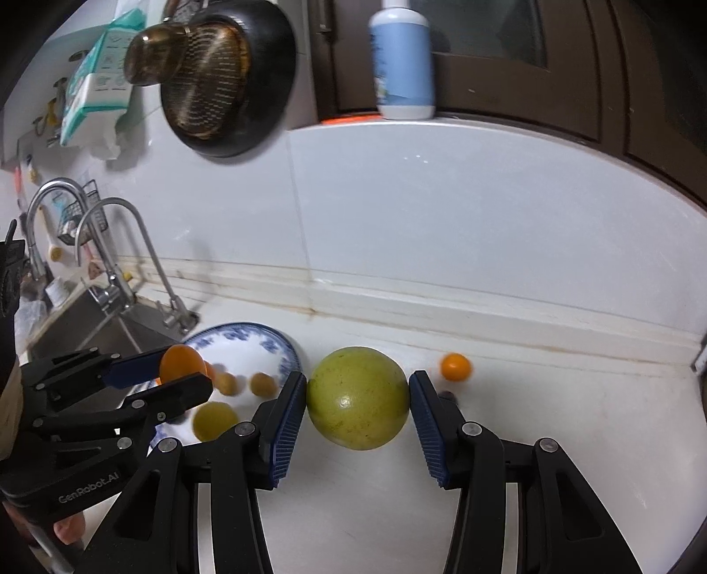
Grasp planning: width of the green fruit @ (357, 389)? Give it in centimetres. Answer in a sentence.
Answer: From the image, the width of the green fruit @ (357, 389) is estimated at 4.5 cm.
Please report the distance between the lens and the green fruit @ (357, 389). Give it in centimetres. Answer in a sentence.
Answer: The green fruit @ (357, 389) lies at roughly 10.4 cm from the camera.
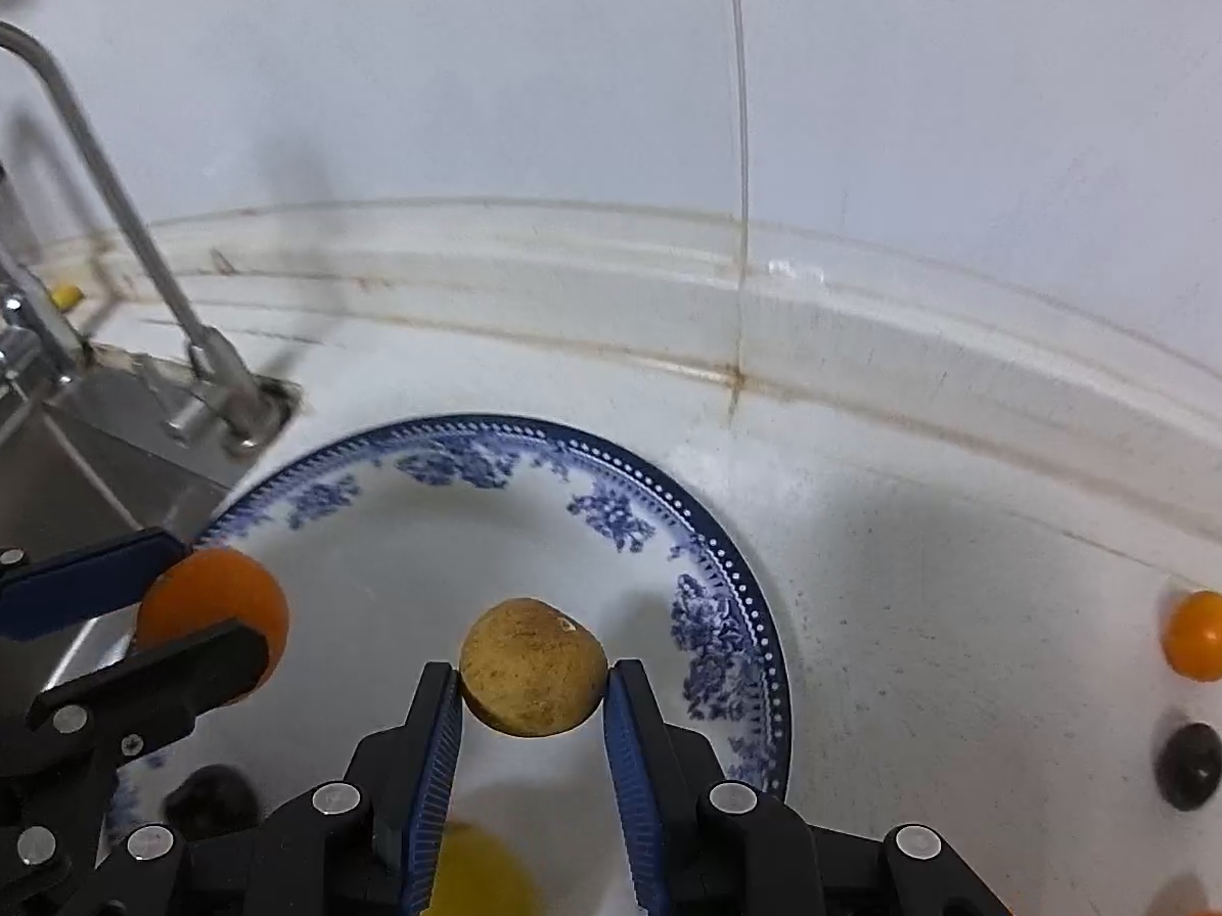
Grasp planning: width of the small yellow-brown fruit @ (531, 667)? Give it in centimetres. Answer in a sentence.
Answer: From the image, the width of the small yellow-brown fruit @ (531, 667) is estimated at 2.8 cm.
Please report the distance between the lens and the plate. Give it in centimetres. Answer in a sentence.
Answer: The plate lies at roughly 21.4 cm from the camera.
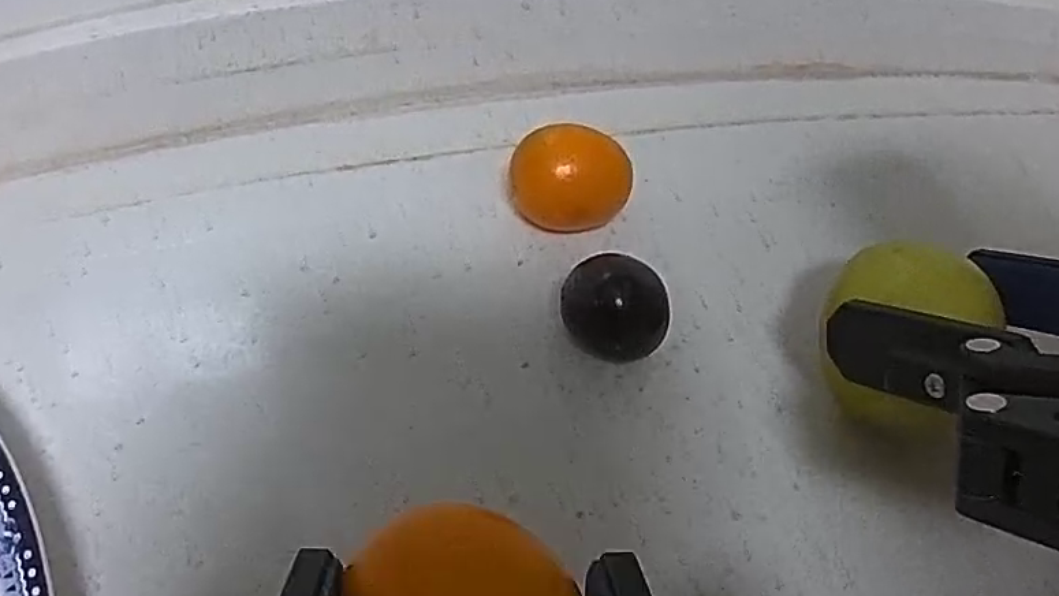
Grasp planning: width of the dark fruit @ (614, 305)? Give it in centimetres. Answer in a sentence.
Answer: From the image, the width of the dark fruit @ (614, 305) is estimated at 2.6 cm.
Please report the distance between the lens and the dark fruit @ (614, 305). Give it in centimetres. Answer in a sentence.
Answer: The dark fruit @ (614, 305) lies at roughly 19.5 cm from the camera.
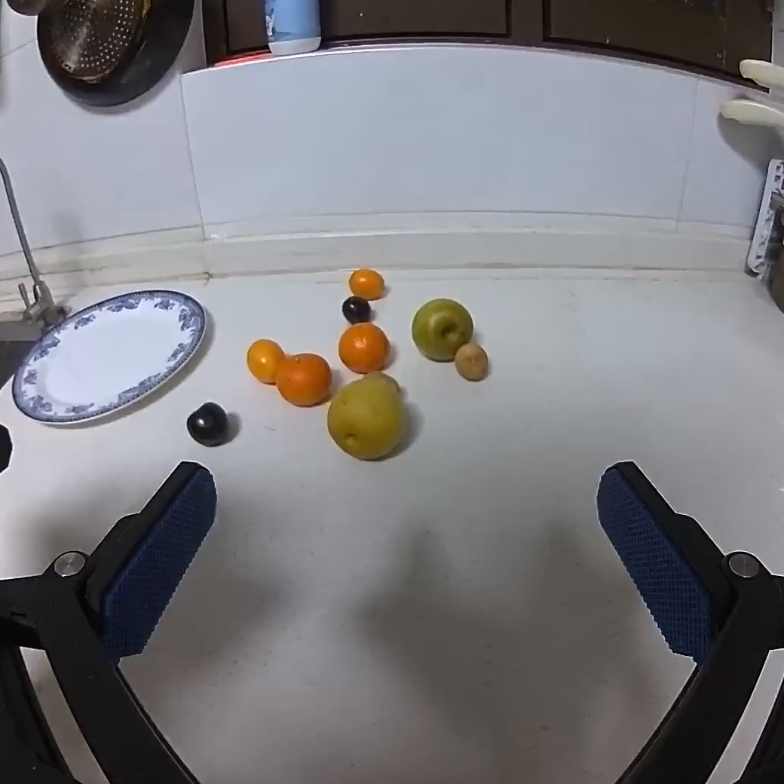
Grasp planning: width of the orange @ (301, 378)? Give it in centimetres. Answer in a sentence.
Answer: From the image, the width of the orange @ (301, 378) is estimated at 4.1 cm.
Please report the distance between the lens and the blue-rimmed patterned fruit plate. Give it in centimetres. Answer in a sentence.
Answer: The blue-rimmed patterned fruit plate lies at roughly 39.9 cm from the camera.
